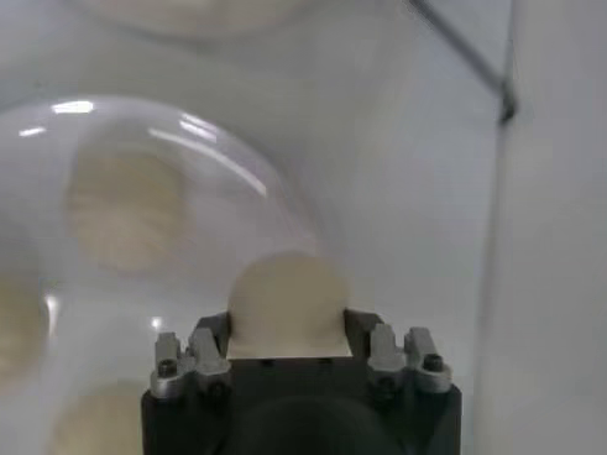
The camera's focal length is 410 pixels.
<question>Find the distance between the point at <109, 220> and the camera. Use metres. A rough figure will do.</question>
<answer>approx. 0.29 metres</answer>
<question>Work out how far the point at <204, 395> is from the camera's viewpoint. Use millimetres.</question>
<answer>approx. 146 millimetres</answer>
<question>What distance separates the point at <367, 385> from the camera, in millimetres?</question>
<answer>approx. 152 millimetres</answer>
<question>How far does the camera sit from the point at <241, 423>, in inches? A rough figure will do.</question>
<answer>approx. 5 inches</answer>
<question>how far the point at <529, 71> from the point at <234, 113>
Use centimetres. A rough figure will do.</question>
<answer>approx. 30 centimetres</answer>
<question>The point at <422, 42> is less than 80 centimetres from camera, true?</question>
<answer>yes</answer>
